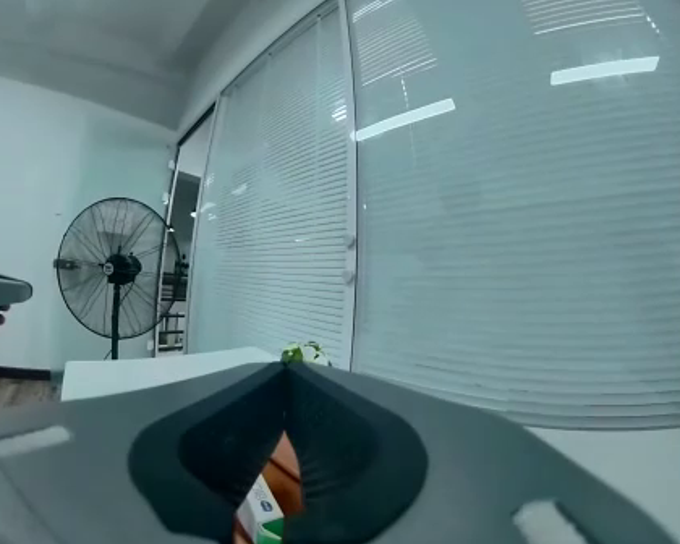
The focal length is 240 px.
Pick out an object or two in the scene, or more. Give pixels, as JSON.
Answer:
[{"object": "bandage box", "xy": [264, 523]}]

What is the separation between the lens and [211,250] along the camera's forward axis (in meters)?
1.12

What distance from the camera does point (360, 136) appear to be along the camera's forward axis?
0.63 metres

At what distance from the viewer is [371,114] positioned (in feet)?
1.98

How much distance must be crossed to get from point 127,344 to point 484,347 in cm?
241.2

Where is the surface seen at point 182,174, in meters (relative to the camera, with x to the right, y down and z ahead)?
(-1.377, -0.862, 1.754)

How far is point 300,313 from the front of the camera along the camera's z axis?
745mm

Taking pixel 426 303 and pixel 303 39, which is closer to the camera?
pixel 426 303

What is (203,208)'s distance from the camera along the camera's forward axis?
1221 millimetres

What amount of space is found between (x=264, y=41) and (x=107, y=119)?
60.59 inches

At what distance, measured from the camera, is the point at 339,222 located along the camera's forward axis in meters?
0.67

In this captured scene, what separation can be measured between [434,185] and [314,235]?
0.36 m

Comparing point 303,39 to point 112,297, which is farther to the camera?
point 112,297

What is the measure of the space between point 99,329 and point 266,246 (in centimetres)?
117.1

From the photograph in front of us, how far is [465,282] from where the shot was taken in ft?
1.60

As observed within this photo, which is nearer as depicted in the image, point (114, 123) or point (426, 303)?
point (426, 303)

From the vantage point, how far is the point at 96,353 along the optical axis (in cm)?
130.4

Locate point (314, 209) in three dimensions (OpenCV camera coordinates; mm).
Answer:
(-73, -190, 728)
